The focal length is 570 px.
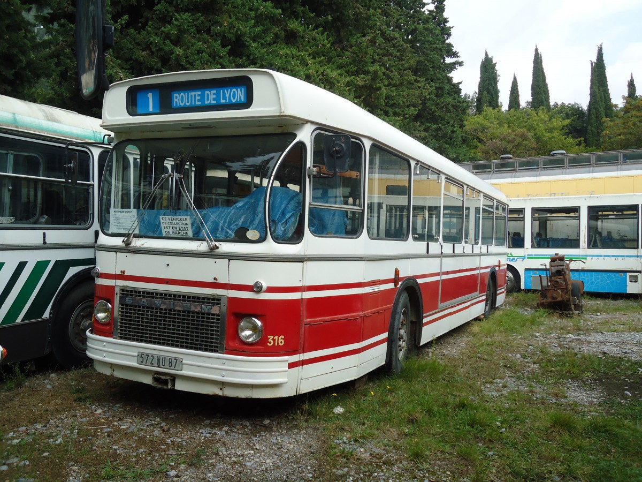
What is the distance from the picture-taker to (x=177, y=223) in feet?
16.4

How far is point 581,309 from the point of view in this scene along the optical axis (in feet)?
43.0

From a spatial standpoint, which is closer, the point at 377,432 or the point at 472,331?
the point at 377,432

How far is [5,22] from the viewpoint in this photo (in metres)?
9.75

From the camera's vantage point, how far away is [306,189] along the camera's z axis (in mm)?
4859

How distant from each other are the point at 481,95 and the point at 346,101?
62513mm

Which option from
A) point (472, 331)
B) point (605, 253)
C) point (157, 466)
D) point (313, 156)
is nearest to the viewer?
point (157, 466)

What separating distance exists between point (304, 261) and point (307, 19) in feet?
53.4

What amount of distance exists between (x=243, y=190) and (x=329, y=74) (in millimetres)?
13186

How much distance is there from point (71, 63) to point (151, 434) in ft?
35.2

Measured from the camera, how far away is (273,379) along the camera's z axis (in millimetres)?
4617

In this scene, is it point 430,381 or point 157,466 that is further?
point 430,381

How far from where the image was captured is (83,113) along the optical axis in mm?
13609

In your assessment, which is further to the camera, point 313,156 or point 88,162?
point 88,162

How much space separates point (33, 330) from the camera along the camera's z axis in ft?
19.9

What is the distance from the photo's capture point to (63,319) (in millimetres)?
6418

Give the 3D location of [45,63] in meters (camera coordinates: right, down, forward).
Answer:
(-5.26, -3.38, 10.79)

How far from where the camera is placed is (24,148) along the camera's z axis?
5.97 m

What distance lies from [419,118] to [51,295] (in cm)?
3271

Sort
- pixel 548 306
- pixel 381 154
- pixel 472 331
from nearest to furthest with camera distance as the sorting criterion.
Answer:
1. pixel 381 154
2. pixel 472 331
3. pixel 548 306

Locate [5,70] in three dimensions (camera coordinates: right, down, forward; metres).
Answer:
(-5.67, -3.06, 10.17)

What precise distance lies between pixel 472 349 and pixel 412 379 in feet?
8.80

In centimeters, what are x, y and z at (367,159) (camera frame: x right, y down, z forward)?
(47, -82, 572)
